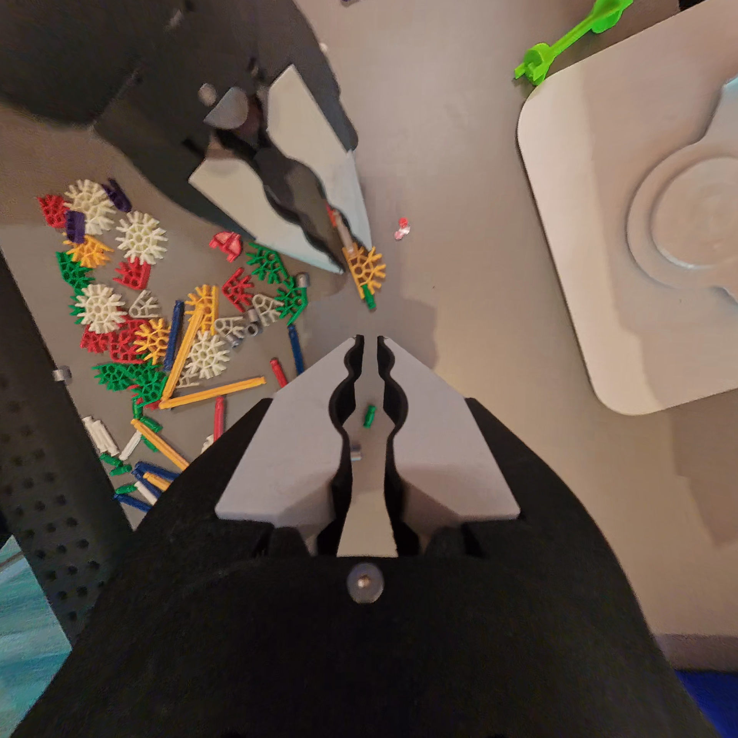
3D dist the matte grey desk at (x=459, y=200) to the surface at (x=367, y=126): 8 cm
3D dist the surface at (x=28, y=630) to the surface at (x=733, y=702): 282 cm
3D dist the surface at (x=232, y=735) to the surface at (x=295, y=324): 22 cm
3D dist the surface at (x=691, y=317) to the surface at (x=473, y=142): 18 cm
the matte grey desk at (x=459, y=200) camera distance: 21 cm
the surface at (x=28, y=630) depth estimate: 168 cm
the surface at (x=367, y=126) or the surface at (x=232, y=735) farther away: the surface at (x=367, y=126)
